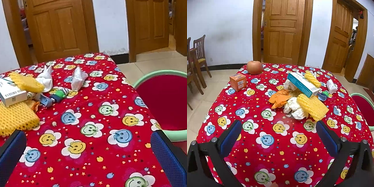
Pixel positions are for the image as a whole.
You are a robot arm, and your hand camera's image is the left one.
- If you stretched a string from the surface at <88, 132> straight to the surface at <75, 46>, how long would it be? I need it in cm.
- 172.4 cm
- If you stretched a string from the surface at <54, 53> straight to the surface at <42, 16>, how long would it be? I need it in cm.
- 54.3 cm
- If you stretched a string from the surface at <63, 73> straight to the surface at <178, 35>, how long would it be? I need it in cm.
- 211.8 cm
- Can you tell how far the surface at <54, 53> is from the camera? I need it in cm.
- 190.5 cm
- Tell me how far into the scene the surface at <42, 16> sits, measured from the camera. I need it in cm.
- 161.7 cm
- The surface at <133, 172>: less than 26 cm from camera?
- yes
